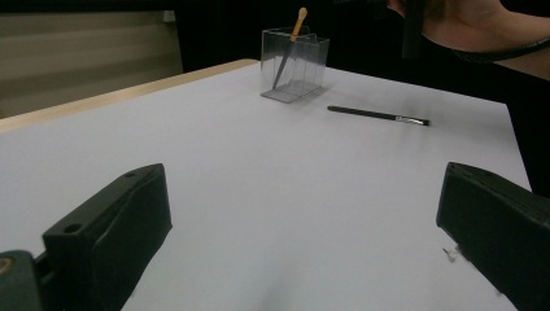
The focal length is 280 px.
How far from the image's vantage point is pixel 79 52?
4.327 feet

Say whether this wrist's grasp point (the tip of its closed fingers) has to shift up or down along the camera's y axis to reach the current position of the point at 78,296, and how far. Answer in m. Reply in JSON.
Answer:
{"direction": "down", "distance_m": 0.021}

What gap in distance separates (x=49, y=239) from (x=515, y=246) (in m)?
0.10

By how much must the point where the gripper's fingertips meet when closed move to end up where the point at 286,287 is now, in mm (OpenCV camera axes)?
(-3, 75, 62)

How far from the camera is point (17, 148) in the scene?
0.28 meters

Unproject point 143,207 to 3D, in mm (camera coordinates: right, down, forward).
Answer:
(-34, 14, 73)

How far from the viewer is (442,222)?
0.299ft

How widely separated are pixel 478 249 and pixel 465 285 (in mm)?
143

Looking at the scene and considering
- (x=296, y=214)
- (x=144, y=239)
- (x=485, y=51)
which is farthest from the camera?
(x=485, y=51)

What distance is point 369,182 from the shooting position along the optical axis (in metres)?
0.28

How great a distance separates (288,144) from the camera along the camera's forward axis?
334 mm

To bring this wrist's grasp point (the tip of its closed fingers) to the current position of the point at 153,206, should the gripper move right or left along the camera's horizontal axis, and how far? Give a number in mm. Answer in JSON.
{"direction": "left", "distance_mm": 43}

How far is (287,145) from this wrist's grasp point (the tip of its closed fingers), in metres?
0.22

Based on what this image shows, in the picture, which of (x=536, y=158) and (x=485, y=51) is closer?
(x=485, y=51)

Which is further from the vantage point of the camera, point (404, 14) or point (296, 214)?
point (404, 14)

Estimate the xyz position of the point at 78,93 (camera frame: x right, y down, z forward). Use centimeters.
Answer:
(-97.3, -30.6, 137.8)

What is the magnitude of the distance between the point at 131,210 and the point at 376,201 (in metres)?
0.23

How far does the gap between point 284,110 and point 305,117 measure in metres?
0.03

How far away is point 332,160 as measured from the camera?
0.31m

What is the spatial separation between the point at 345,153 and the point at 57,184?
284 mm

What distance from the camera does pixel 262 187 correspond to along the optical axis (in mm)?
261

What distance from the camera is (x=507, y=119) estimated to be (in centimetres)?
45.5

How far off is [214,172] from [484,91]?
836mm

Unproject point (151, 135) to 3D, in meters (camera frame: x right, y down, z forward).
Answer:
(-0.145, -0.024, 0.328)

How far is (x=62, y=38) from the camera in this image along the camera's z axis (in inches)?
49.06

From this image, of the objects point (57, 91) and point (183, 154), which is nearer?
point (183, 154)

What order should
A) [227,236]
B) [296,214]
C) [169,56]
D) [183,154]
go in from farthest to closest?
[169,56], [183,154], [296,214], [227,236]
